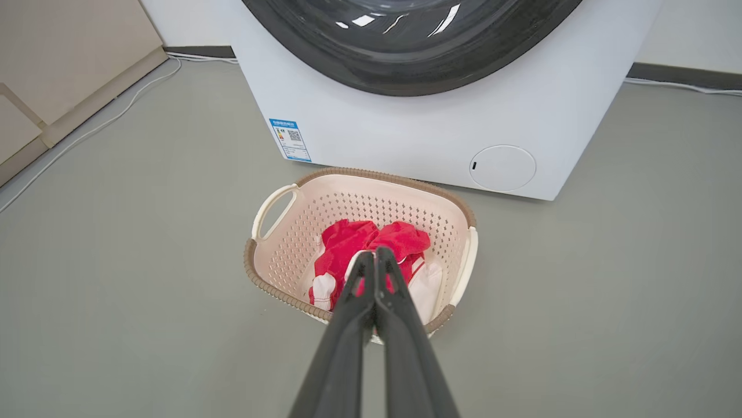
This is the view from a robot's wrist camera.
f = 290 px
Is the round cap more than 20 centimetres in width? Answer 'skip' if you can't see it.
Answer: no
